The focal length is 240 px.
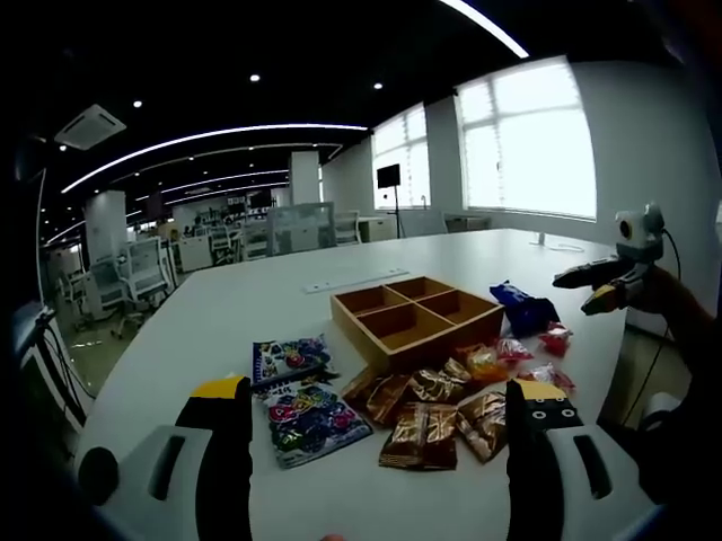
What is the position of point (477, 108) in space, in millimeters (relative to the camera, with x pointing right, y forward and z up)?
(1304, 2270, 2090)

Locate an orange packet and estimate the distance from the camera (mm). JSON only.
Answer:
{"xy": [485, 361], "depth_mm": 243}

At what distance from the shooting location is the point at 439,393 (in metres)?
0.208

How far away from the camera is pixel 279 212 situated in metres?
1.375

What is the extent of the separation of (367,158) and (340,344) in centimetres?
504.3

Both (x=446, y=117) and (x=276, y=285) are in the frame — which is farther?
(x=446, y=117)

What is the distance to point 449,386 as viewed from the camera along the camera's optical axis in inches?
8.42

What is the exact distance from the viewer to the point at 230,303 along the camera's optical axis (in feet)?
1.640

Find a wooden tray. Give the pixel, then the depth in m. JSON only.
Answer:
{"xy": [434, 343], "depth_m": 0.257}

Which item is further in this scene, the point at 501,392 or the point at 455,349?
the point at 455,349

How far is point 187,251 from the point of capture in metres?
4.077

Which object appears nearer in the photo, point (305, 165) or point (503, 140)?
point (503, 140)

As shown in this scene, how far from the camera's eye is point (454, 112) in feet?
8.341

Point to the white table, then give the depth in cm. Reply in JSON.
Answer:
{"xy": [260, 299], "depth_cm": 52.7}

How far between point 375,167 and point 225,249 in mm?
3837

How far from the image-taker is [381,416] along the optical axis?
18.6 cm

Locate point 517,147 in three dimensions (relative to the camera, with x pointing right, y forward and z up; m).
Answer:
(1.576, 2.007, 1.397)

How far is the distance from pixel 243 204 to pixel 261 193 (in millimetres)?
568

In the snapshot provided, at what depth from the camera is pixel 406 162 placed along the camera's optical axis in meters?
3.766

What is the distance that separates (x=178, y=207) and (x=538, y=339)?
752.9cm
